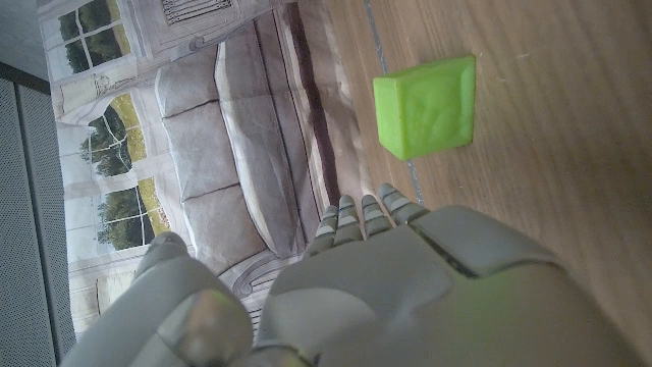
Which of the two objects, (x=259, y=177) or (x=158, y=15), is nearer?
(x=259, y=177)

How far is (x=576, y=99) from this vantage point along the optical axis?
3.85 inches

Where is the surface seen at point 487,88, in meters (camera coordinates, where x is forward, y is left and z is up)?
(0.144, -0.106, 0.059)

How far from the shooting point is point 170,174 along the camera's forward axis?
0.545 meters

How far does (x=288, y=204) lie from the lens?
0.561 meters

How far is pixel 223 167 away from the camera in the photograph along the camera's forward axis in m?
0.531

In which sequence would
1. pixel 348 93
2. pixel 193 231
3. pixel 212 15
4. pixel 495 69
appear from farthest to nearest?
pixel 212 15 → pixel 348 93 → pixel 193 231 → pixel 495 69

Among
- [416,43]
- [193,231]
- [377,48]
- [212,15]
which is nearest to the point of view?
[416,43]

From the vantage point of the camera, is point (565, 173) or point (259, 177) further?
point (259, 177)

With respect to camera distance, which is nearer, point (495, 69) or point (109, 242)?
point (495, 69)

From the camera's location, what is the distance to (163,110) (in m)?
0.538

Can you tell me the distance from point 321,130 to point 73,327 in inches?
30.93

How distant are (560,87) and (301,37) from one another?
578 mm

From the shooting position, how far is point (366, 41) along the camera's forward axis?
1.183ft

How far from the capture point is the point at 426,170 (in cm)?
25.7

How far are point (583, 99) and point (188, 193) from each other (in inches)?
24.08

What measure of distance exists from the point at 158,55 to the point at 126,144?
24.8 cm

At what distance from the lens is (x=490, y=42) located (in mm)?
134

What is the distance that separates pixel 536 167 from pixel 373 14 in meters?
0.276

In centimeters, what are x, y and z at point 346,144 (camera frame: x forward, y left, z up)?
(56.3, -6.4, 10.3)

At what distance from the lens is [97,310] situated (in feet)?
1.954

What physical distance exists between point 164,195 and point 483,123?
62.6 cm

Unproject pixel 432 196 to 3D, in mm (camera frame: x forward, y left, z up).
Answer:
(258, -127, -7)
